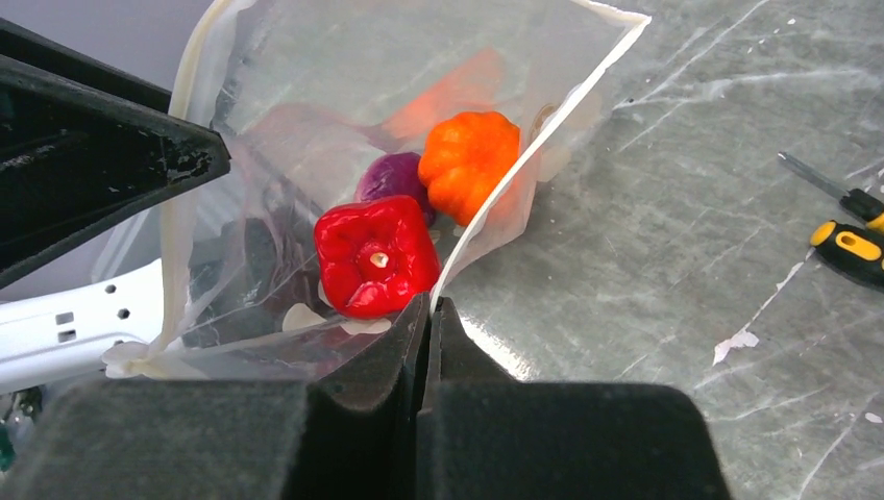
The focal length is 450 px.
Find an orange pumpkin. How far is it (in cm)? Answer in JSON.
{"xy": [470, 151], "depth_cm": 29.7}
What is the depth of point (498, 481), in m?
0.029
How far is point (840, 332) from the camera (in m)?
0.285
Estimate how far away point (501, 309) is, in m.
0.366
